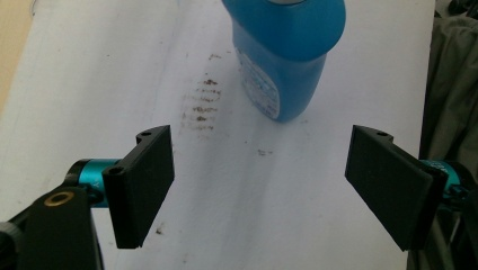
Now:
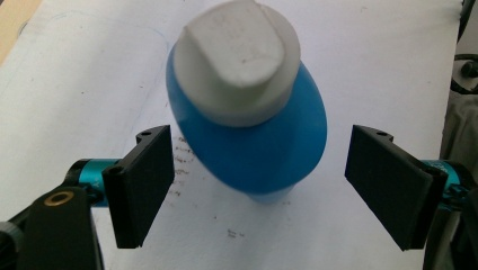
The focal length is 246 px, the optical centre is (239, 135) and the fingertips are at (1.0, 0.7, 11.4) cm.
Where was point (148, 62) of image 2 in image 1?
[163, 19]
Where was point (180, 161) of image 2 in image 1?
[208, 101]
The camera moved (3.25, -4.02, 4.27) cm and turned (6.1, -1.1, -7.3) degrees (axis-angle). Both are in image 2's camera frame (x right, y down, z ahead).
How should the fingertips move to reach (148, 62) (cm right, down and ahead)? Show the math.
Match in image 1: (163, 19)
Lens distortion: small
Without the rotation = (163, 19) rotated by (-6.1, 1.1, 7.3) degrees = (184, 42)
Disparity in x = 184 - 148 = 36 px
Pixels from centre = 184 - 239 = -55 px
Depth = (focal length * move right - pixels from centre * move ahead) / disparity = (246 * 3.25 - (-55) * 4.27) / 36 = (799.5 - (-234.85)) / 36 = 1034.35 / 36 = 28.7 cm
Right of the camera = (x - centre x) * depth / focal length = (148 - 239) * 28.7 / 246 = -10.6 cm
Down from the camera = (y - centre y) * depth / focal length = (62 - 135) * 28.7 / 246 = -8.5 cm
From the fingertips = (right, down, depth) - fingertips = (-10.6, -8.5, 28.7) - (1.0, 0.7, 11.4) = (-11.6, -9.2, 17.3) cm
Would the fingertips close on that exact spot? no
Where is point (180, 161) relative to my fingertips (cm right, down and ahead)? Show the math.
Match in image 1: (208, 101)
Lens distortion: small
Without the rotation = (208, 101) rotated by (-6.1, 1.1, 7.3) degrees = (216, 124)
Disparity in y = 124 - 161 = -37 px
Pixels from centre = 124 - 135 = -11 px
Depth = (focal length * move down - pixels from centre * move ahead) / disparity = (246 * (-4.02) - (-11) * 4.27) / (-37) = (-988.92 - (-46.97)) / (-37) = -941.95 / (-37) = 25.5 cm
Right of the camera = (x - centre x) * depth / focal length = (180 - 239) * 25.5 / 246 = -6.1 cm
Down from the camera = (y - centre y) * depth / focal length = (161 - 135) * 25.5 / 246 = 2.7 cm
From the fingertips = (right, down, depth) - fingertips = (-6.1, 2.7, 25.5) - (1.0, 0.7, 11.4) = (-7.1, 2.0, 14.1) cm
Would the fingertips close on that exact spot? no
